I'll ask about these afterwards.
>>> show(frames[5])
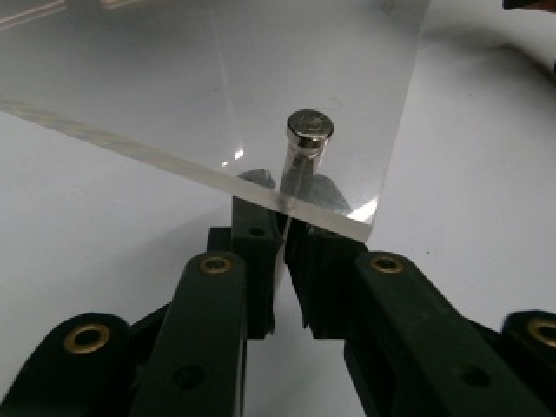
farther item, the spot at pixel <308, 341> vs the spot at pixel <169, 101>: the spot at pixel <169, 101>
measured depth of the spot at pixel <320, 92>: 18 cm
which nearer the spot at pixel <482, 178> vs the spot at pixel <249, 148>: the spot at pixel <249, 148>
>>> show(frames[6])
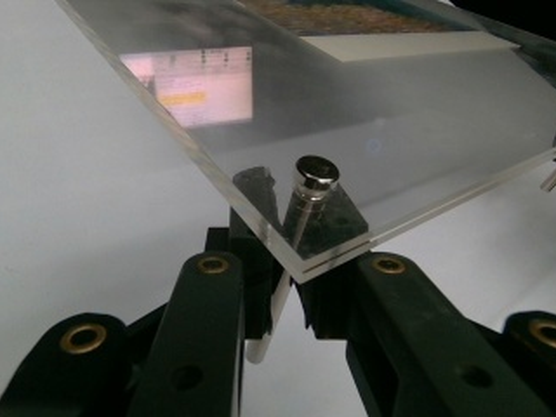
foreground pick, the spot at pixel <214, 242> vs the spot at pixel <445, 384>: the spot at pixel <445, 384>
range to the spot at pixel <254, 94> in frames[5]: 17 cm
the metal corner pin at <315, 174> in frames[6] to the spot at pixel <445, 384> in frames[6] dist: 4 cm
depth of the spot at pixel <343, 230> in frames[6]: 8 cm
